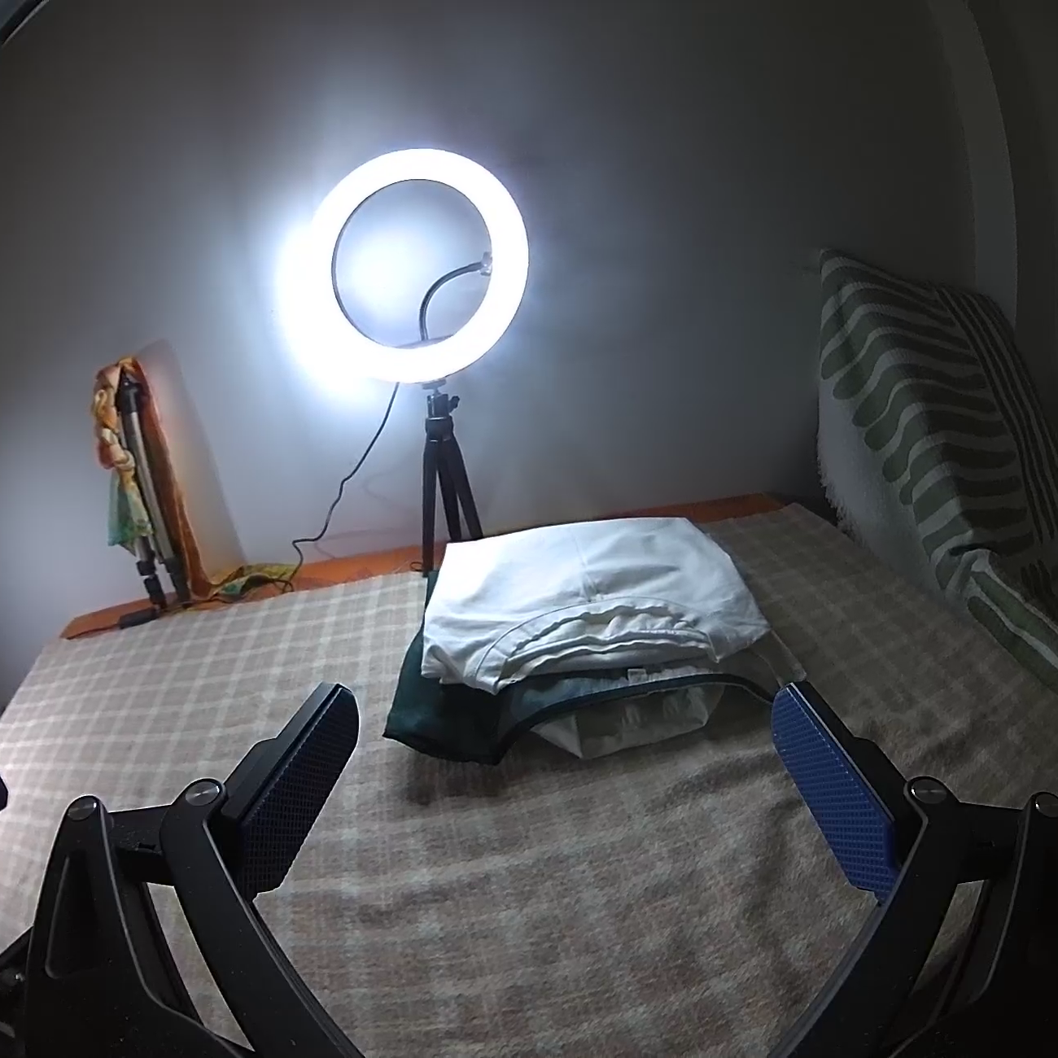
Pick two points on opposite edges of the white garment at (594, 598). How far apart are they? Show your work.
Real size ≈ 25.5 cm
Endpoints: (424, 622), (741, 579)
Size in the image = √((741 − 424)² + (622 − 579)²) = 320 px
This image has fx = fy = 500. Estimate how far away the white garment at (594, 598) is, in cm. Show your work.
Distance from the camera = focal length × real size / size in the image = 500 × 25.5 / 320 = 39.8 cm
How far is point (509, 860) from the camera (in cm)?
26.0
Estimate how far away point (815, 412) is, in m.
0.748
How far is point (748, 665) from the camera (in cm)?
35.7
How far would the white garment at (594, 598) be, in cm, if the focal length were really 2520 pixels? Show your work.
Distance from the camera = focal length × real size / size in the image = 2520 × 25.5 / 320 = 200.8 cm
